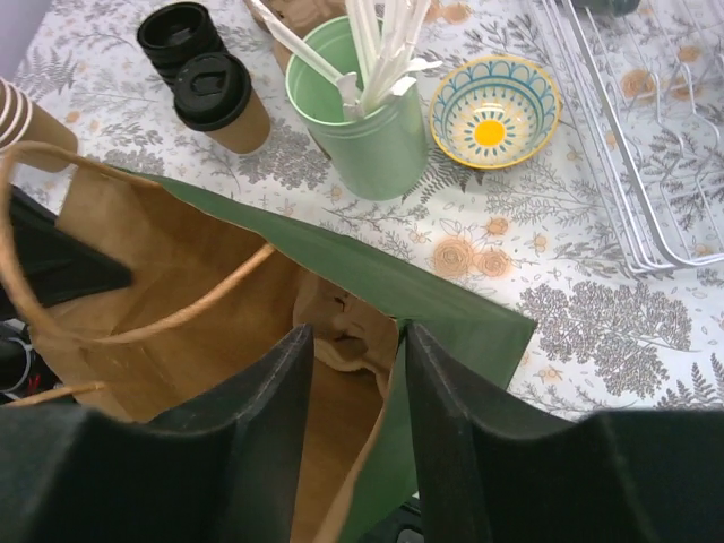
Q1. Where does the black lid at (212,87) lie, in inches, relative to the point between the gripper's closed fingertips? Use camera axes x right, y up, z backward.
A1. [-6.0, 8.4, -12.0]

